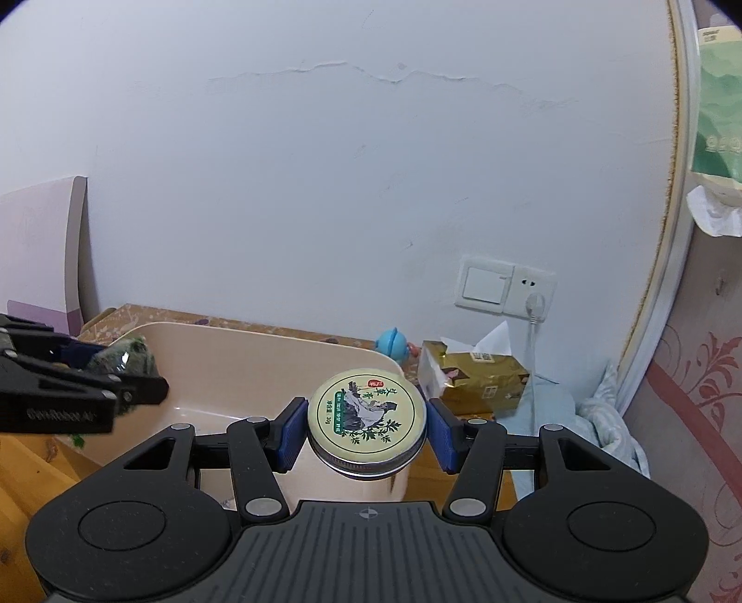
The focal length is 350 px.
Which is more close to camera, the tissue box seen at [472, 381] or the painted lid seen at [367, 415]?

The painted lid

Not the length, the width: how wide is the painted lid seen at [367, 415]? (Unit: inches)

1.7 inches

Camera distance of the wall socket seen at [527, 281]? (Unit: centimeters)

53.8 centimeters

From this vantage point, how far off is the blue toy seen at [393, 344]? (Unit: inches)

19.3 inches

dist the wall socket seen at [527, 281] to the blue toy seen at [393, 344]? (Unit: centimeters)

25.7 centimeters

